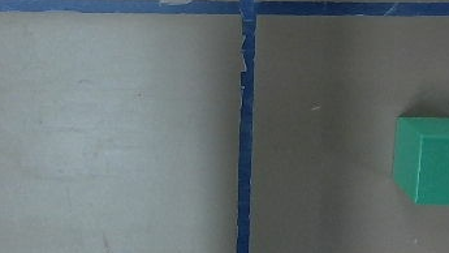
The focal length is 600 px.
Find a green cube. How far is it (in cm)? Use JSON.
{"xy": [443, 154], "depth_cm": 40.4}
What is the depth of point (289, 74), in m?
0.443
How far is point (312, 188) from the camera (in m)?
0.460
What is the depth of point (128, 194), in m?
0.458
